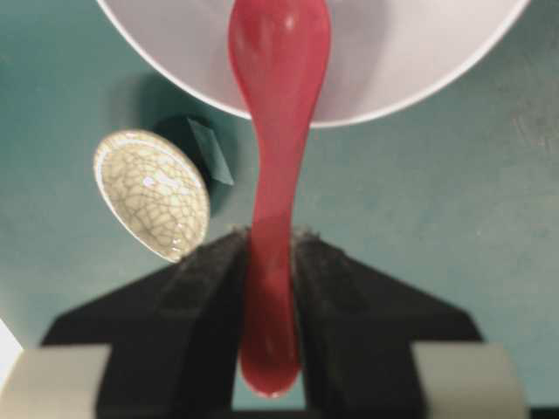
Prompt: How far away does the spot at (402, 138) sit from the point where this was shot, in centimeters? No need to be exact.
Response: 27 centimeters.

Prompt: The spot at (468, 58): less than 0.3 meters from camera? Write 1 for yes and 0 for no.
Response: 1

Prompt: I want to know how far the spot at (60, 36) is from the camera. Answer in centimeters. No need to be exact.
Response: 29 centimeters.

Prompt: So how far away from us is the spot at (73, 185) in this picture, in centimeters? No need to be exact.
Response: 36 centimeters.

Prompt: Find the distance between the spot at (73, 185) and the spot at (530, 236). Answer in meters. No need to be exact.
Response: 0.27 meters.

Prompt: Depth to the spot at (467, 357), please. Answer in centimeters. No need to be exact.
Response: 8 centimeters.

